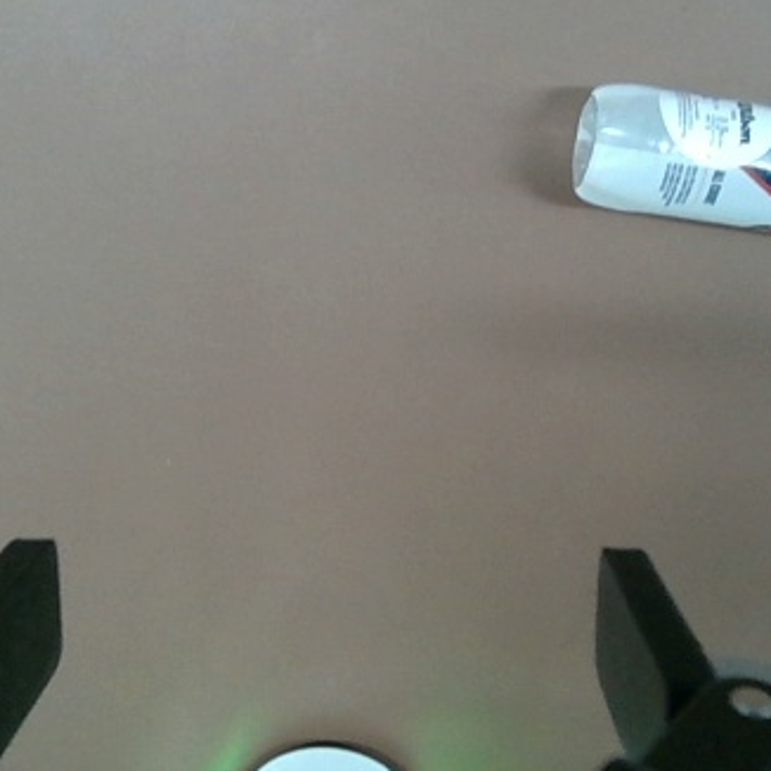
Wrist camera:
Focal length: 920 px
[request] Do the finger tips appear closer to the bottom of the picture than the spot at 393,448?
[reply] yes
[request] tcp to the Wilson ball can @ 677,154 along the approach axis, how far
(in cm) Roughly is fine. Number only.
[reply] 36
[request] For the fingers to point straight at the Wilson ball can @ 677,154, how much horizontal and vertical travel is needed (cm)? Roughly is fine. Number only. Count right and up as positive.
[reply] [17, 9]
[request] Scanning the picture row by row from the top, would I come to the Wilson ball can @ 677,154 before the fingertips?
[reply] yes
